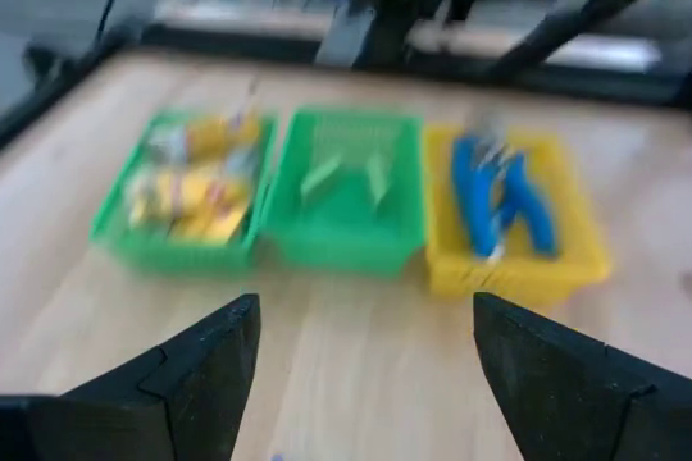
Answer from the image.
The separation between the fingertips and the yellow bin seen at (533,281) measures 209 mm.
